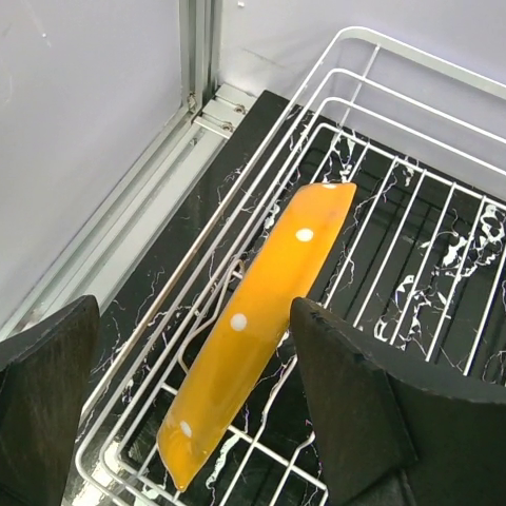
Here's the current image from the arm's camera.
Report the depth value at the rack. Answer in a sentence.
It's roughly 39.1 centimetres from the lens.
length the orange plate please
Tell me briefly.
Estimated 15.5 centimetres.
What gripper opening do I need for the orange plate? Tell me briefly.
Roughly 2.5 centimetres.
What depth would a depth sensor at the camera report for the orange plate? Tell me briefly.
Looks like 16.0 centimetres.
